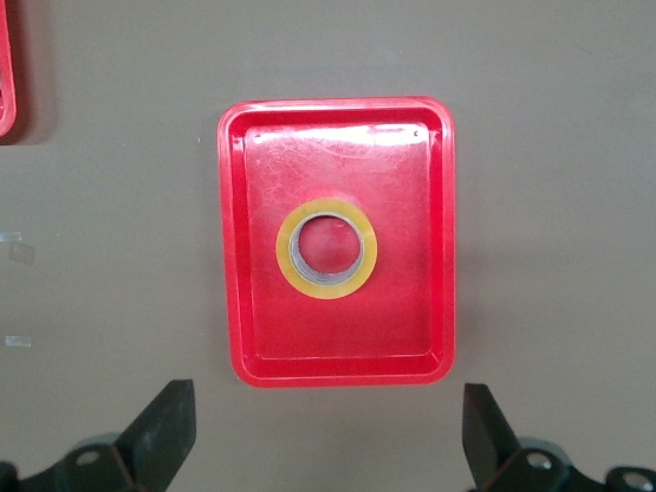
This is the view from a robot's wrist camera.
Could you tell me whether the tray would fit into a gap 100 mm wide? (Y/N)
N
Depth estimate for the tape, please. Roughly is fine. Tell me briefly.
550 mm, roughly.
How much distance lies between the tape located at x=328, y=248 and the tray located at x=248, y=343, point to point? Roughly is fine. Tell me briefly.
About 148 mm apart.
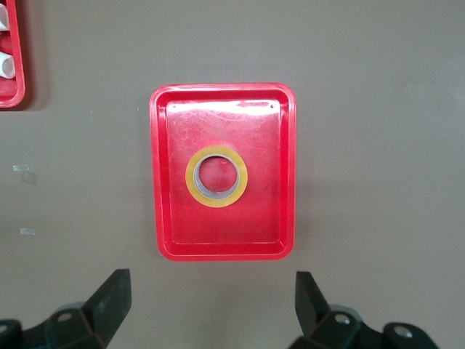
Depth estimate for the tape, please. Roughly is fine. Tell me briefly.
500 mm, roughly.
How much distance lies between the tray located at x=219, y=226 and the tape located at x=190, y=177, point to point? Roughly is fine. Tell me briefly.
About 126 mm apart.
